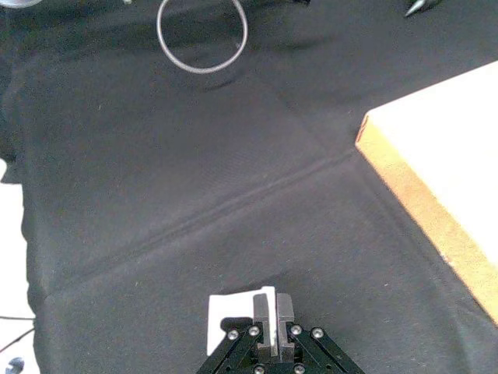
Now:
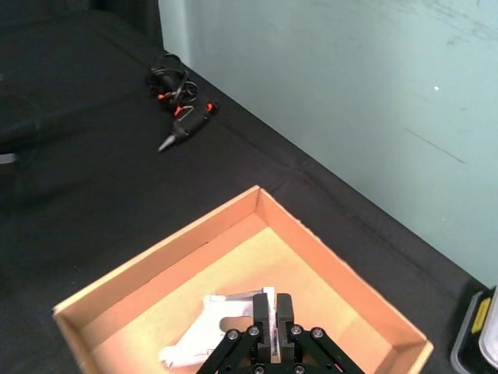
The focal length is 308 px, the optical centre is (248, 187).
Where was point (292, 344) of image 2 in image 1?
on the gripper
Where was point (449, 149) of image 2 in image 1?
out of view
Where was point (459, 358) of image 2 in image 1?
out of view
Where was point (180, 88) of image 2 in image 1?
out of view
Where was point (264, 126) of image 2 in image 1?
out of view
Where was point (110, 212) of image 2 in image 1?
[366, 63]
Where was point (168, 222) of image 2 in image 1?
[424, 79]
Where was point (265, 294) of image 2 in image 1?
on the gripper
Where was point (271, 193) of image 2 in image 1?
out of view
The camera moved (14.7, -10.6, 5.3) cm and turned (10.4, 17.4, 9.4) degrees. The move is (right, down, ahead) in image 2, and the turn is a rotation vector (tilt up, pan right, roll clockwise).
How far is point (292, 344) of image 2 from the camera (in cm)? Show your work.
Match in image 1: it moves with the camera, so can't triangulate
Depth by eye ~ 13.1 cm
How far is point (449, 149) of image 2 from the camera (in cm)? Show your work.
Match in image 1: out of view, so can't triangulate
Depth by eye ~ 53.8 cm
